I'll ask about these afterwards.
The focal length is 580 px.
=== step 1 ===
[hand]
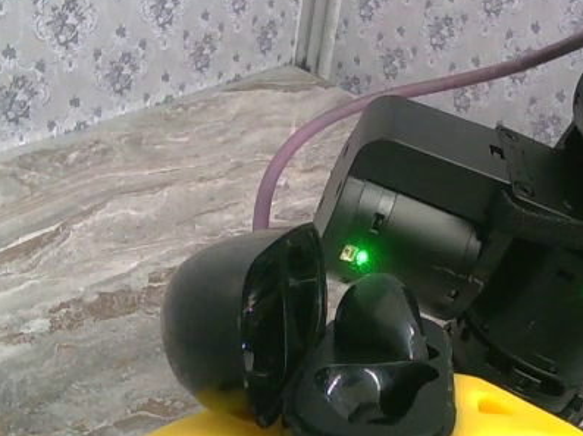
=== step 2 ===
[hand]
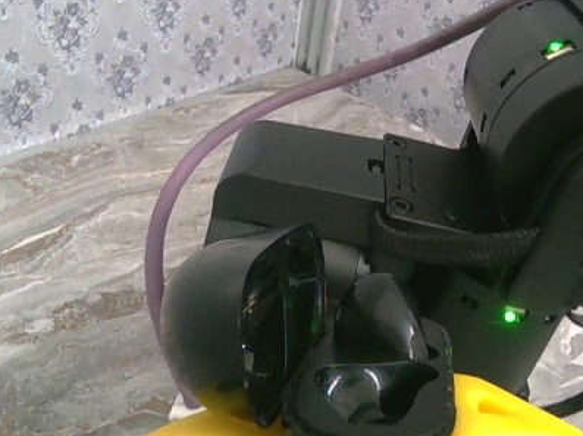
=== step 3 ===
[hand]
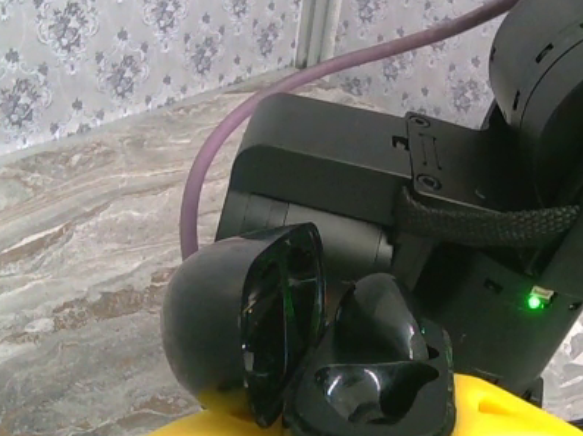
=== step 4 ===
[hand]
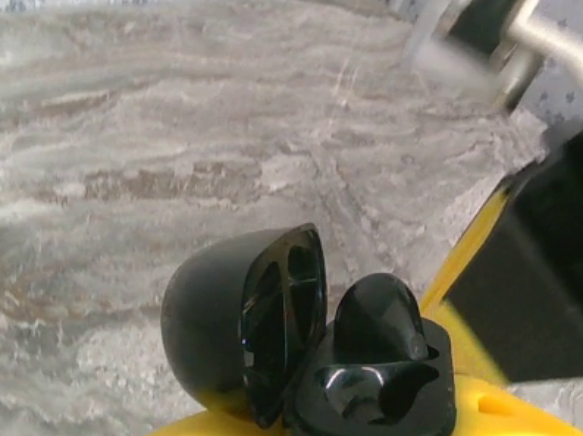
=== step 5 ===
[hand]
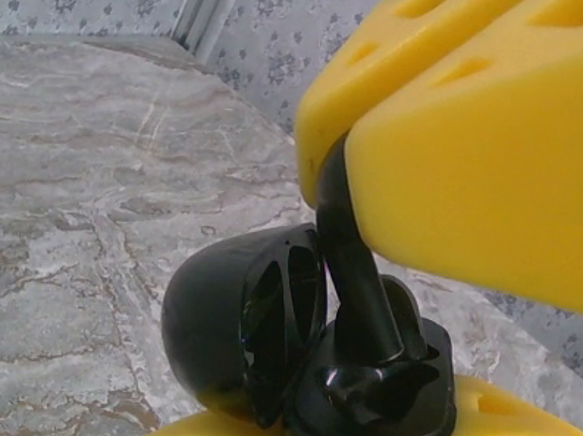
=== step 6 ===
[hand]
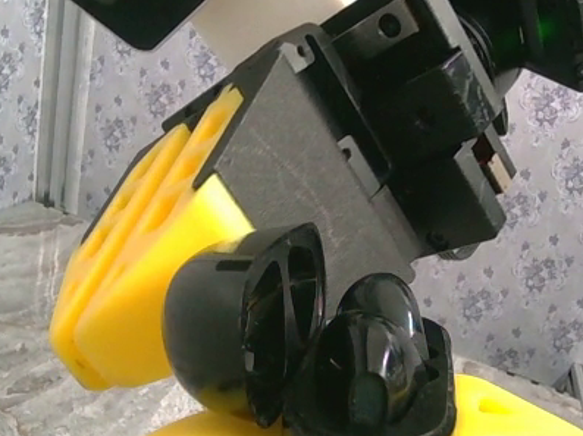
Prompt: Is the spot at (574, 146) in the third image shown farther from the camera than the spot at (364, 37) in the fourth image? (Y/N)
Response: N

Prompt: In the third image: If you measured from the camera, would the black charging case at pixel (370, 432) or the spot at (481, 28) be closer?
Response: black charging case at pixel (370, 432)

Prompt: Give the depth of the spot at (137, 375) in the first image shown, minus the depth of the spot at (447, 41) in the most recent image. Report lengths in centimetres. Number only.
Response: 26.1

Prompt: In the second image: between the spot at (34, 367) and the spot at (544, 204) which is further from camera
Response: spot at (34, 367)

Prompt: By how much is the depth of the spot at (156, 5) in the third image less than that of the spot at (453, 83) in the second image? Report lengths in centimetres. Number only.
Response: 13.0

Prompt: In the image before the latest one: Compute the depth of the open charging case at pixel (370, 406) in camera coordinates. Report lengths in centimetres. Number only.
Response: 7.2

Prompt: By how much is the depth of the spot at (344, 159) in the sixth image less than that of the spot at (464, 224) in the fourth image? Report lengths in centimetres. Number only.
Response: 33.3

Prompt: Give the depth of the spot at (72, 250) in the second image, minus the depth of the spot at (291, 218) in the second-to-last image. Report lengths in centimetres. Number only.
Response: -8.8

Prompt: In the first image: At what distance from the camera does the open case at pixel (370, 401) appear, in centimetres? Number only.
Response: 7.5

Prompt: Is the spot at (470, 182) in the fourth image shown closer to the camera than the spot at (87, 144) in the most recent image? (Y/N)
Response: Y

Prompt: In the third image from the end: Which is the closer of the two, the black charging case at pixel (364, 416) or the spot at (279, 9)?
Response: black charging case at pixel (364, 416)

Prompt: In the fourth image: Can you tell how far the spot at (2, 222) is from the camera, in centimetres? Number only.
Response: 33.1

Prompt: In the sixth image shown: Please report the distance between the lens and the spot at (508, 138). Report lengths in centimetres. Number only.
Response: 64.0

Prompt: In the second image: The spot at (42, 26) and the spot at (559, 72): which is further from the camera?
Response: spot at (42, 26)

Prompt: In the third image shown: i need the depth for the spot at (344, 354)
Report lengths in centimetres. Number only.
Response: 8.0

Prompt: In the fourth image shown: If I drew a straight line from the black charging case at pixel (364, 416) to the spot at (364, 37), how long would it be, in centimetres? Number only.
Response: 62.3

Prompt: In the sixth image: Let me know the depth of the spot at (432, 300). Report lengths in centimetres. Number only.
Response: 72.7

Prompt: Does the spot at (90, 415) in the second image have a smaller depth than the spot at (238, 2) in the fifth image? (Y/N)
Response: Y

